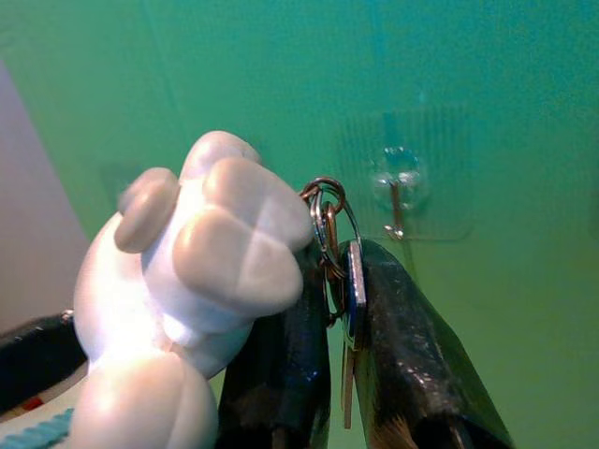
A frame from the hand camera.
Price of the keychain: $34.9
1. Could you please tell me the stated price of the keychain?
$34.9
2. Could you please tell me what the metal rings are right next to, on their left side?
The white figurine
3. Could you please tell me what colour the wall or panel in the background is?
Mostly green
4. Tell me the distance from the camera to the white figurine charm @ [187, 280]. Report lengths in millimeters. Reply in plain English.
I'd estimate 58 millimetres.
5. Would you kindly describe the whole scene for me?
A black gripper is holding a set of metal rings and a flat metal piece, close to a glossy white figurine with rounded shapes. Behind them is a green surface with a clear adhesive patch that has a small metal hook on it.
